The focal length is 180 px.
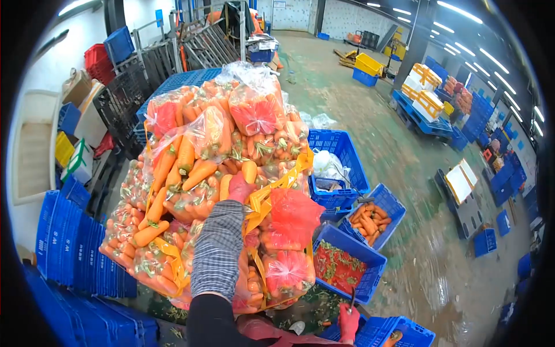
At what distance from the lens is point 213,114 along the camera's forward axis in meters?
0.634

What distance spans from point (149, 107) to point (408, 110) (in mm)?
3919

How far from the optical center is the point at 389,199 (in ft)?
4.830

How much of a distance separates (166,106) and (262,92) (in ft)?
1.640

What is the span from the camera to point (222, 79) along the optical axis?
83.0 centimetres

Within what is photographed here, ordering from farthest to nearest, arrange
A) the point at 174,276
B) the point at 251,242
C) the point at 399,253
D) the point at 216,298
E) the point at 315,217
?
1. the point at 399,253
2. the point at 251,242
3. the point at 315,217
4. the point at 174,276
5. the point at 216,298

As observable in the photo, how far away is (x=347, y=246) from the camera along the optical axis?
51.17 inches

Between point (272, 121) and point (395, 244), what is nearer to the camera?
point (272, 121)

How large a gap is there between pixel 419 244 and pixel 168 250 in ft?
7.579

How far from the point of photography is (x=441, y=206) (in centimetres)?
180.6

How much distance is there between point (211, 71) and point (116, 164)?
2.109 meters

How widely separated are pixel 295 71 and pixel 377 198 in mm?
3648

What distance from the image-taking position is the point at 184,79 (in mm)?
1896

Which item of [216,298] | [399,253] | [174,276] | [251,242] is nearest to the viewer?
[216,298]

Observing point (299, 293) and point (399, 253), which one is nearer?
point (299, 293)

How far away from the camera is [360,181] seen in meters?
1.228

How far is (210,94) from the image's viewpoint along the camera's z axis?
0.832 meters

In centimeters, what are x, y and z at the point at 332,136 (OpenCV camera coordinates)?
(46.1, -33.9, 143.1)

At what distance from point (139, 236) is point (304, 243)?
72.3 cm

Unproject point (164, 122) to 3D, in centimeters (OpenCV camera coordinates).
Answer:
(-60.3, -28.6, 76.3)

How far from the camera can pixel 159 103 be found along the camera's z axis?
704 millimetres

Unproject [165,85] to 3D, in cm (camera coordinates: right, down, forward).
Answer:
(-150.8, -120.9, 179.0)

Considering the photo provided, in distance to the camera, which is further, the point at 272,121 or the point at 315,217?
the point at 272,121
